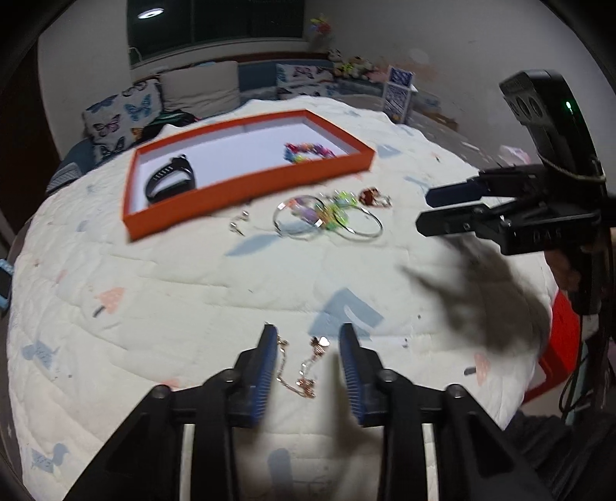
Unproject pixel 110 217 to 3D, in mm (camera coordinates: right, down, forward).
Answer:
(-238, -61, 206)

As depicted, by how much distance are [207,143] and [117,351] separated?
1.055 ft

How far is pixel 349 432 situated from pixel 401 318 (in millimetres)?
85

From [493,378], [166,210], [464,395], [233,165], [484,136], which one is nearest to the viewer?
[464,395]

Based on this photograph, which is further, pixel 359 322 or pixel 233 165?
pixel 233 165

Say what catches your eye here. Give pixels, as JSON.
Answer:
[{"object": "rose-gold chain necklace", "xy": [305, 370]}]

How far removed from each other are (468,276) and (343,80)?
241.6cm

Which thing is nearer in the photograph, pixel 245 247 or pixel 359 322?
pixel 359 322

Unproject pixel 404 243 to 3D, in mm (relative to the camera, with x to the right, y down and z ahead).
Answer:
(86, -22, 200)

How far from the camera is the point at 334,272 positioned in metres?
0.18

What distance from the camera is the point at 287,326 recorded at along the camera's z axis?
0.15 metres

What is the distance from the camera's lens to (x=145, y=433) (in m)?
0.05

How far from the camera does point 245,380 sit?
0.08 meters

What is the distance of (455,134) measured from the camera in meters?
0.49

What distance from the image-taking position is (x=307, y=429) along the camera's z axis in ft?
0.36

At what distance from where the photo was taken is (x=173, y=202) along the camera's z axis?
0.627 ft

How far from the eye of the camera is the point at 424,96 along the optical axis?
52.18 inches

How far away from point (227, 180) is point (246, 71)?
200.0 centimetres
